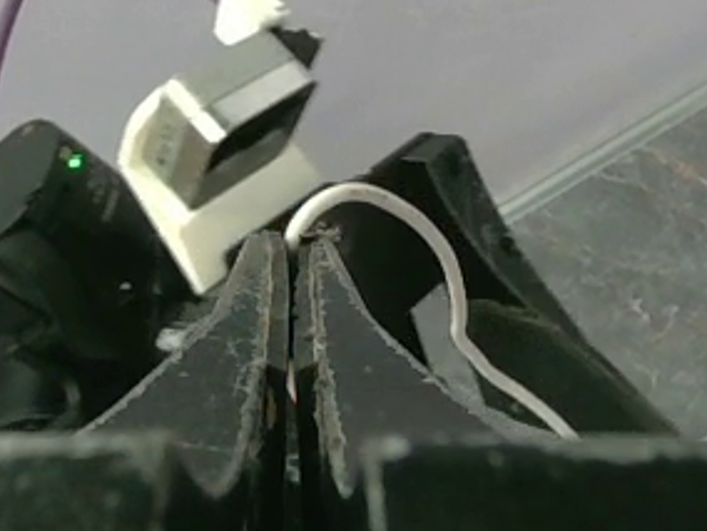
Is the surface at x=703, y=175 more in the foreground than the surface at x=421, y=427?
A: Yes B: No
B: No
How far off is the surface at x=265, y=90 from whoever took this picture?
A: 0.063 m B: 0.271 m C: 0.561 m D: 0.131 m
B: 0.271 m
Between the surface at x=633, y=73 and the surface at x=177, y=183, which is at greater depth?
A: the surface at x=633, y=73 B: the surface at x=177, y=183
A: the surface at x=633, y=73
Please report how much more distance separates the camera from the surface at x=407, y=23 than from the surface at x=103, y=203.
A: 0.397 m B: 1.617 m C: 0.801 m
A: 0.397 m
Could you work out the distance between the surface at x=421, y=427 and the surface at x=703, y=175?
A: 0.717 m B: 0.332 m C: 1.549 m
A: 0.717 m
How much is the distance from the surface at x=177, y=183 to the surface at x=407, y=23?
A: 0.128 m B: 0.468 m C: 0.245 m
B: 0.468 m
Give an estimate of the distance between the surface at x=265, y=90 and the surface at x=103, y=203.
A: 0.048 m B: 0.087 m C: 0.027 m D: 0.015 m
B: 0.087 m
